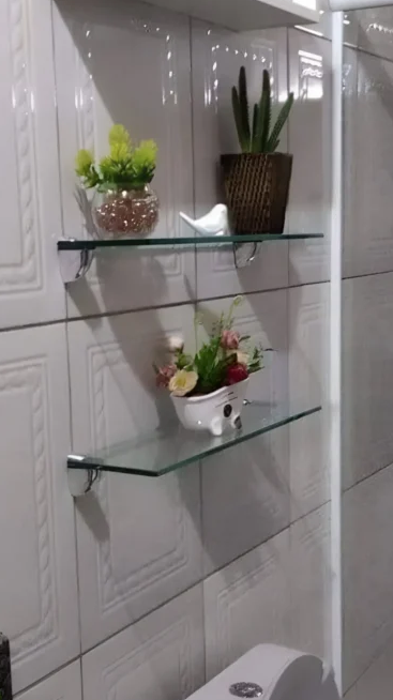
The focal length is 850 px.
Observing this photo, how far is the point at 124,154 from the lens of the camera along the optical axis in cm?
97

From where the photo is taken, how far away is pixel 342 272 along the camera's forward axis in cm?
165

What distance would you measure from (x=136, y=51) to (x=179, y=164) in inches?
6.8

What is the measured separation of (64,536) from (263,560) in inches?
21.1

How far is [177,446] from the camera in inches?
44.5

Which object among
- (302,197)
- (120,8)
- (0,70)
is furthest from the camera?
(302,197)

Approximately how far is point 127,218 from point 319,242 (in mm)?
678

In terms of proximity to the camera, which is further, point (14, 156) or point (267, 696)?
point (267, 696)

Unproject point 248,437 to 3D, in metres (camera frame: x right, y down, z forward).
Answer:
(0.07, 0.12, 1.19)

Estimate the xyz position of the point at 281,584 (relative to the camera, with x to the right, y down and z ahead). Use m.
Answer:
(0.15, 0.42, 1.55)

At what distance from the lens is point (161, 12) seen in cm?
113

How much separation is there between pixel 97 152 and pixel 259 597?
2.72ft

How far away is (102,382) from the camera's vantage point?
1.08 metres

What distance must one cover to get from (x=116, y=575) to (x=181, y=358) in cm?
30

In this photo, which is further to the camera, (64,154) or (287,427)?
(287,427)

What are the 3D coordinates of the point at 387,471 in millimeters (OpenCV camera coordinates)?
(421, 267, 1889)

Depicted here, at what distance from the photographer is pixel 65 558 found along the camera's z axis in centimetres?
105

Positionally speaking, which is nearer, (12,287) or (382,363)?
(12,287)

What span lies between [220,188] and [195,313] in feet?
0.66

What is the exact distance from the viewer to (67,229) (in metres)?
1.00

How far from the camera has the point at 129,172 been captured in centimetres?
98

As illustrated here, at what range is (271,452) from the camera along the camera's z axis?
58.5 inches

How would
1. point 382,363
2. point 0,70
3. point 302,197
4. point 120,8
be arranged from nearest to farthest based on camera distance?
point 0,70 < point 120,8 < point 302,197 < point 382,363
